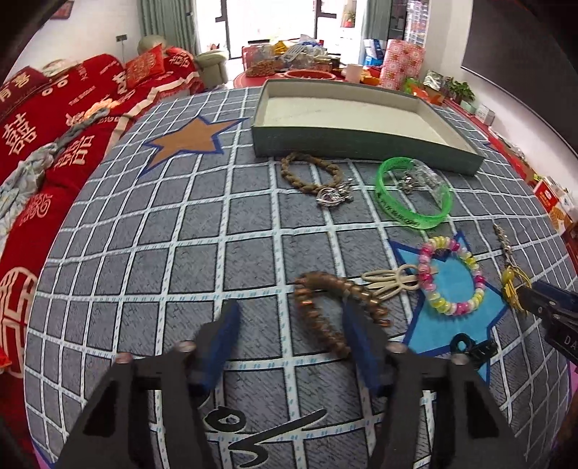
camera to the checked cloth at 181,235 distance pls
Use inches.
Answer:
6.2
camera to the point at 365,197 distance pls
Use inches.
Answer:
7.1
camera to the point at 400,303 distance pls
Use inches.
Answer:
5.0
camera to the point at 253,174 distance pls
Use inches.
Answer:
7.7
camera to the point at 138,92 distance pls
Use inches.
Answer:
36.6
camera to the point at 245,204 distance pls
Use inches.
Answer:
6.9
